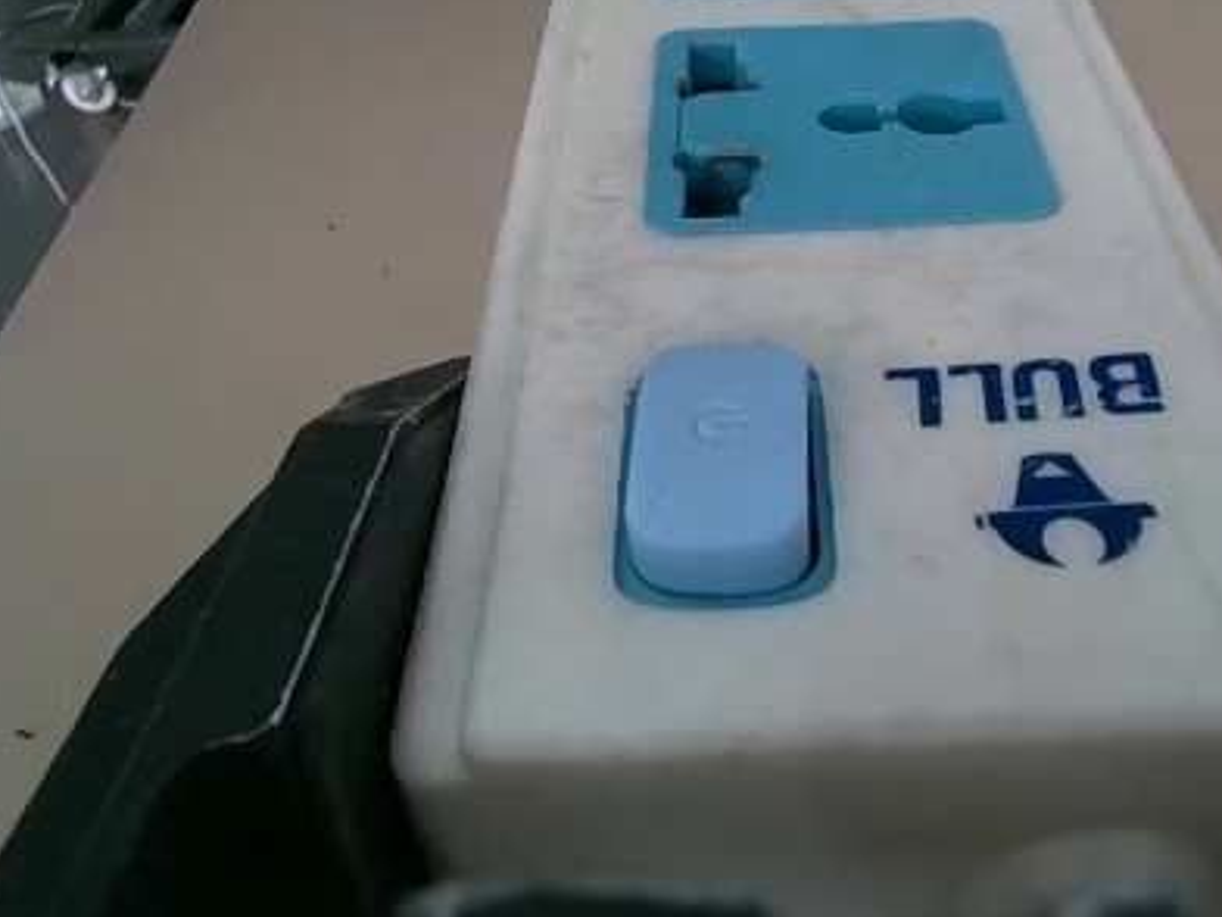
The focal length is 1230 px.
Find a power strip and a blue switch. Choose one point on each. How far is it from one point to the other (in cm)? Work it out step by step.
Power strip: pixel (902, 553), depth ~ 6.8 cm
Blue switch: pixel (715, 485), depth ~ 6.7 cm
Difference in the image plane ~ 1.1 cm
Depth difference = 6.8 - 6.7 = 0.1 cm
Total distance = sqrt(difference in the image plane**2 + depth difference**2) = sqrt(1.1**2 + 0.1**2) = 1.1 cm
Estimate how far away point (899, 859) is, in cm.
6.4
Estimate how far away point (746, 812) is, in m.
0.062
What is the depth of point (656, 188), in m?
0.095
